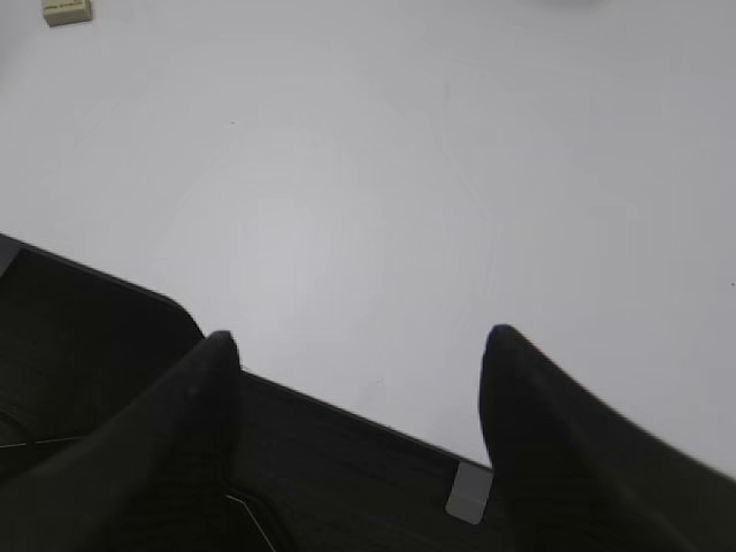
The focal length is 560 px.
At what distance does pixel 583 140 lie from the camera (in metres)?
0.38

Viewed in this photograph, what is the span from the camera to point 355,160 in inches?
14.67

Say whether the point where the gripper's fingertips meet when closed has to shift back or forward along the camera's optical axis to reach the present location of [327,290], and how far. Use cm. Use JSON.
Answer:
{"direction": "forward", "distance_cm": 21.5}

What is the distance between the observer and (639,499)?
0.06 metres

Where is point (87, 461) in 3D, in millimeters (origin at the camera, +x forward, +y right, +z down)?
(74, -37, 27)

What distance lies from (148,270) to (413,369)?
16.8 centimetres

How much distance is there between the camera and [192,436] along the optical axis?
0.296 ft

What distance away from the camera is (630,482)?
0.07 metres

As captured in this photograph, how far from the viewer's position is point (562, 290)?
0.34 meters

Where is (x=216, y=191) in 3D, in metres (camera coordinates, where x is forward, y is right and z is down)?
(0.361, -0.098, -0.041)

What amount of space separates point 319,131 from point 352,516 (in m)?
0.73

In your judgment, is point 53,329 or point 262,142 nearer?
point 262,142

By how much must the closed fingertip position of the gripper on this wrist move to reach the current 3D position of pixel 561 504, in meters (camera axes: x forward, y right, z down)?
(-0.040, 0.029, 0.010)

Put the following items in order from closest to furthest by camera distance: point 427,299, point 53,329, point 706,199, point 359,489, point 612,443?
point 612,443 < point 427,299 < point 706,199 < point 359,489 < point 53,329

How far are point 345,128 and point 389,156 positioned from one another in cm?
3.7

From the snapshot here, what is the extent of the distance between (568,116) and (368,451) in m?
0.71

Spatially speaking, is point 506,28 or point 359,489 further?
point 359,489

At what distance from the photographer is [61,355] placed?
0.99 meters

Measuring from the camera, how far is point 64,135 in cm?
37.5

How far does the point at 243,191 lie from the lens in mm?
361

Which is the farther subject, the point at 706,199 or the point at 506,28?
the point at 506,28

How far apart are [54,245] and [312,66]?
8.12 inches

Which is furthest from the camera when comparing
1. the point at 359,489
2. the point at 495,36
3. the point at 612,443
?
the point at 359,489

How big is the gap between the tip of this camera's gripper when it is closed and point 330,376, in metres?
0.20

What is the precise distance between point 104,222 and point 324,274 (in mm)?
141

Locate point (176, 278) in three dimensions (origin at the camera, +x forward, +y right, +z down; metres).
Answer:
(0.337, -0.116, 0.014)

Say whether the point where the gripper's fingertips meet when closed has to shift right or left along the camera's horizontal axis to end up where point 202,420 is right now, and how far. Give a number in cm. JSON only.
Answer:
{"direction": "left", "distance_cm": 2.7}
